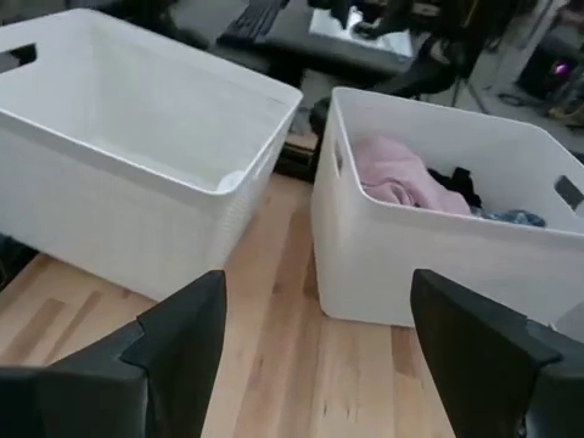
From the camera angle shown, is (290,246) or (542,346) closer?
(542,346)

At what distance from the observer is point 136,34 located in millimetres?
589

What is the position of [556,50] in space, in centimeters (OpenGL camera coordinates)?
(248.5, 158.5, -375.3)

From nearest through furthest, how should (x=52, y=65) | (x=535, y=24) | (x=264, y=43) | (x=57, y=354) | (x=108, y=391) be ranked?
1. (x=108, y=391)
2. (x=57, y=354)
3. (x=52, y=65)
4. (x=264, y=43)
5. (x=535, y=24)

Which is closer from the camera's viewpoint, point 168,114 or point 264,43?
point 168,114

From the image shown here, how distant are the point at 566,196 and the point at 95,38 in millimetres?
760

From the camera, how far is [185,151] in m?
0.674

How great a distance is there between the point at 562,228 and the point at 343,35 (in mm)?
794

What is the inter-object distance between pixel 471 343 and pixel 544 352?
16 millimetres

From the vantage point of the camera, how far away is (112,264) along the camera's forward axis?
471 mm

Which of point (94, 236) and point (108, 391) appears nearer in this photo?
point (108, 391)

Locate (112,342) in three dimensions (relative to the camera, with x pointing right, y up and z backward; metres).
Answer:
(-0.030, -0.021, -0.064)

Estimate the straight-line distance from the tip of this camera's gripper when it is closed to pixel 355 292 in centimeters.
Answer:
40.3

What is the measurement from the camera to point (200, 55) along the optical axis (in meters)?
0.588

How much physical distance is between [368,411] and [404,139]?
0.432 meters

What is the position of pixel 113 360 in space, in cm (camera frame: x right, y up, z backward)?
(-2.7, -2.2, -5.8)

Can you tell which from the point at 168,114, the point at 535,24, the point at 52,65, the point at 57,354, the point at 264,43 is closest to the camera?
the point at 57,354

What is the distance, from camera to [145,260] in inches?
17.53

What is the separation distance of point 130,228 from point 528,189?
622 millimetres

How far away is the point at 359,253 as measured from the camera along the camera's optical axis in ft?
1.464

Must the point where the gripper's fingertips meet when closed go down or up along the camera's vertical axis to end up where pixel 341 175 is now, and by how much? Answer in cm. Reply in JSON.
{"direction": "up", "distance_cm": 7.2}

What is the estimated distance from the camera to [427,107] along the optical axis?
646 millimetres

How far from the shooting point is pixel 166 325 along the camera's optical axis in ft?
0.231

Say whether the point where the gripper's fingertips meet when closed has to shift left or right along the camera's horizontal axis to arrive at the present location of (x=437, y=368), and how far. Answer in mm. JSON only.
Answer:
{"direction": "right", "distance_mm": 27}

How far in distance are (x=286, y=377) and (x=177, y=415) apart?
1.400ft

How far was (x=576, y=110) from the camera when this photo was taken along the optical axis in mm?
3682

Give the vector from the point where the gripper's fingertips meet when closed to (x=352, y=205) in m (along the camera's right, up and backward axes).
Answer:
(0.059, 0.034, -0.327)
